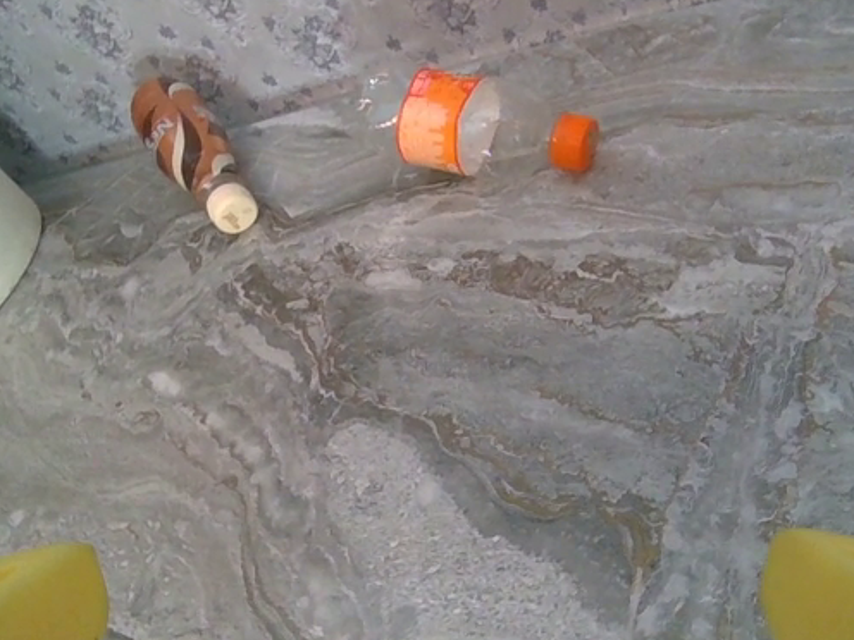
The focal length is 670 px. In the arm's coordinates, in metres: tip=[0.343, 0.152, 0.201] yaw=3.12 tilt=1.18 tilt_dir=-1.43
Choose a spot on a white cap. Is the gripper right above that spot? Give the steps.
White cap: at (229, 203)
Going straight down, the gripper lands: below the image
Offset right in the image ≈ -0.198 m
Offset up in the image ≈ 0.321 m
Image right, in the arm's axes = (cos(yaw), sin(yaw)) = (cos(3.12), sin(3.12)) = (-1.000, 0.022)
Image up, in the arm's axes = (-sin(yaw), cos(yaw)) = (-0.022, -1.000)
Move = offset right * image right + offset up * image up = -0.198 * (-1.000, 0.022) + 0.321 * (-0.022, -1.000) = (0.191, -0.325) m
Target = tip + move = (0.343, 0.152) + (0.191, -0.325) = (0.534, -0.173) m
Length of the move = sqrt(0.191^2 + (-0.325)^2) = 0.377 m
Lined up (within 0.02 m)? 0.377 >= 0.02, so no
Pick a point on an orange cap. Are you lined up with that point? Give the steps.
Orange cap: at (574, 141)
Going straight down, the gripper lands: below the image
Offset right in the image ≈ 0.030 m
Offset up in the image ≈ 0.275 m
Image right, in the arm's axes = (cos(yaw), sin(yaw)) = (cos(3.12), sin(3.12)) = (-1.000, 0.022)
Image up, in the arm's axes = (-sin(yaw), cos(yaw)) = (-0.022, -1.000)
Move = offset right * image right + offset up * image up = 0.030 * (-1.000, 0.022) + 0.275 * (-0.022, -1.000) = (-0.036, -0.274) m
Target = tip + move = (0.343, 0.152) + (-0.036, -0.274) = (0.307, -0.122) m
Length of the move = sqrt((-0.036)^2 + (-0.274)^2) = 0.276 m
Lined up (within 0.02 m)? 0.276 >= 0.02, so no
